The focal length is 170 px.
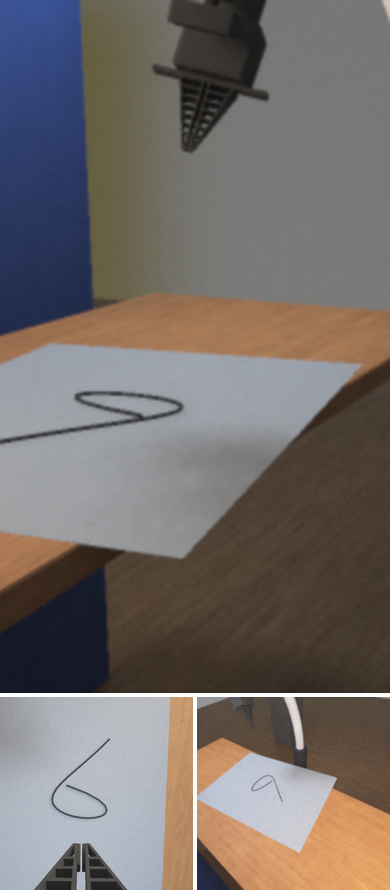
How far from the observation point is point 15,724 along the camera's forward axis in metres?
0.349

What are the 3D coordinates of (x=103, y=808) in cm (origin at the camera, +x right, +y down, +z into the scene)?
(1.6, 3.5, 41.1)

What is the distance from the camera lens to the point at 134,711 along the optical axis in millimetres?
451

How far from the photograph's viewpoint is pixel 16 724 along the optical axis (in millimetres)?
350

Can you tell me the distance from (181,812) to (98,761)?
0.904 ft

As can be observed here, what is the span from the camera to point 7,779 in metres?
0.340

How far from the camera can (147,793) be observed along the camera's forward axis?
45.3 cm

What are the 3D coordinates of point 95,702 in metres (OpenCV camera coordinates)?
(-0.003, -0.224, 0.414)

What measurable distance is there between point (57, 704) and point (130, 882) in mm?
461

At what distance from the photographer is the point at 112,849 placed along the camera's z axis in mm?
414

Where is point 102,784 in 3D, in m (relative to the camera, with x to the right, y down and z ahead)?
(0.014, -0.021, 0.412)

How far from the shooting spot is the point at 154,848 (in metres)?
0.454

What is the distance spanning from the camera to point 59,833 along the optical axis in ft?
1.221

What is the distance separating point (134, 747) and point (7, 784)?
320mm

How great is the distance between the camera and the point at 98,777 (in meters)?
0.409
